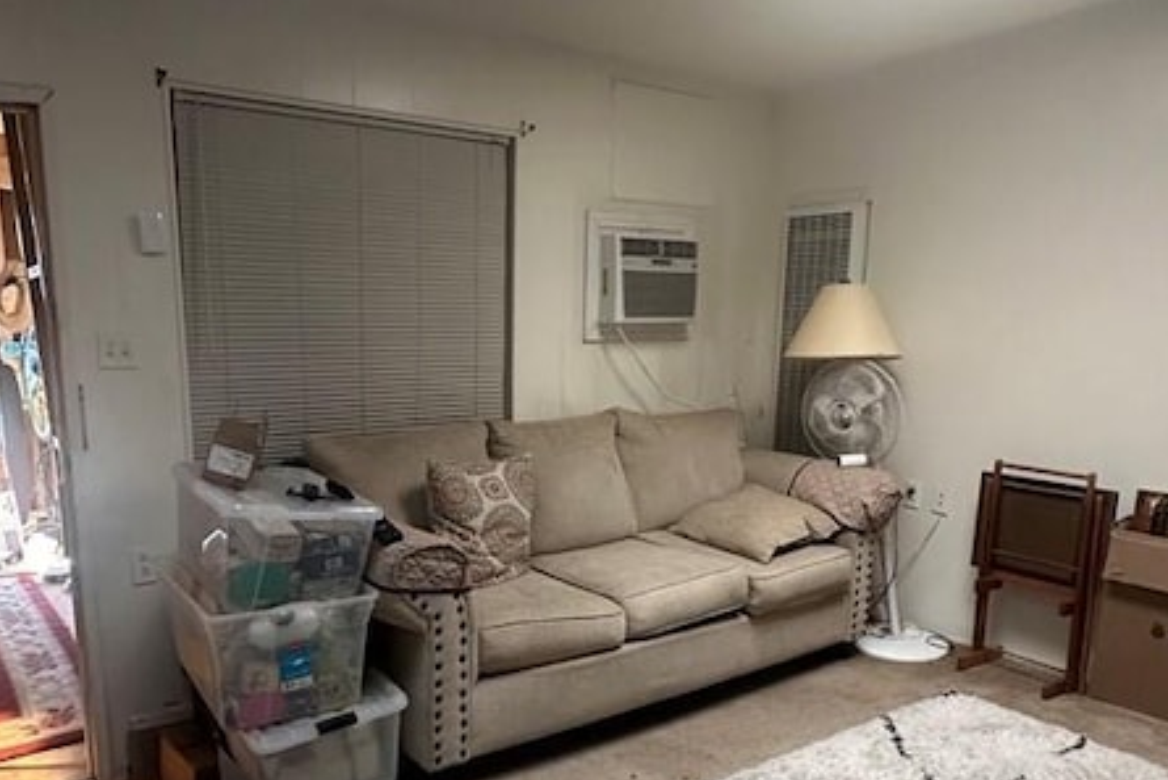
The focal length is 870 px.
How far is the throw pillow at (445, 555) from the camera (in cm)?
234.6
